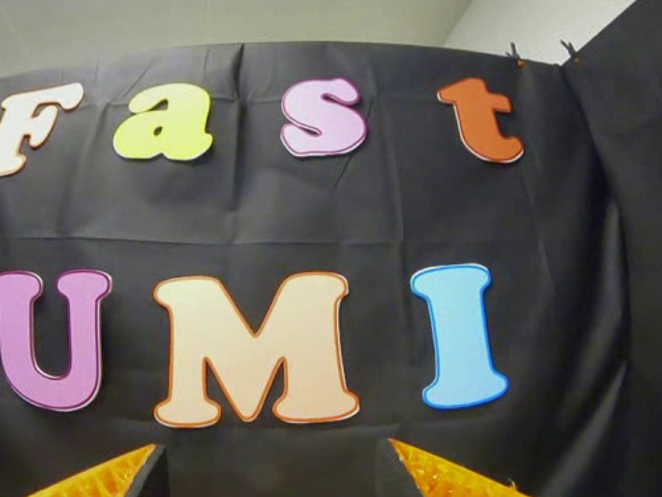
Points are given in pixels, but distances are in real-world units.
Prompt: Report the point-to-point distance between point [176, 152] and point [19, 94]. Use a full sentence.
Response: In the real scene, point [176, 152] and point [19, 94] are separated by 65.1 cm, point to point.

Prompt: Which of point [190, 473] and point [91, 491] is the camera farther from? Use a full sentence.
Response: Comparing how far point [190, 473] and point [91, 491] are from the camera, the farther is point [190, 473].

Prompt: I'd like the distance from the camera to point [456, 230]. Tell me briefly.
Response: Point [456, 230] has a depth from the camera of 86.7 cm.

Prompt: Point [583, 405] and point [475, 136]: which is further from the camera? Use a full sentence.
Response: Ranking point [583, 405] and point [475, 136] by depth, the farther comes out as point [475, 136].

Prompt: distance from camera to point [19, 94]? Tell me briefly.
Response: The picture puts point [19, 94] at a depth of 92.9 cm.

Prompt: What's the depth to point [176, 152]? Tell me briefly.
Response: The distance between the lens and point [176, 152] is 87.9 cm.

